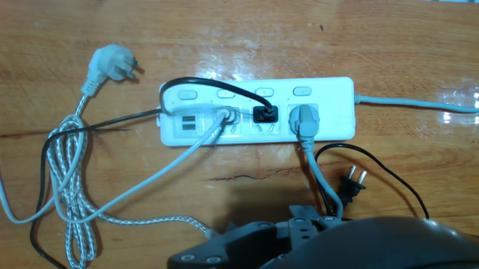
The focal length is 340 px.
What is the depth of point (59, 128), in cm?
37.7
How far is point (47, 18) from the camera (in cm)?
39.6
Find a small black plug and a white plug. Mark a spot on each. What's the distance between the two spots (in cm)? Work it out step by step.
Small black plug: at (352, 187), depth ~ 38.7 cm
White plug: at (114, 62), depth ~ 36.7 cm
Gap across the image ~ 29.8 cm
Depth gap = 38.7 - 36.7 = 2.0 cm
Straight-line distance = sqrt(gap across the image**2 + depth gap**2) = sqrt(29.8**2 + 2.0**2) = 29.9 cm
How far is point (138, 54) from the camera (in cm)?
39.9
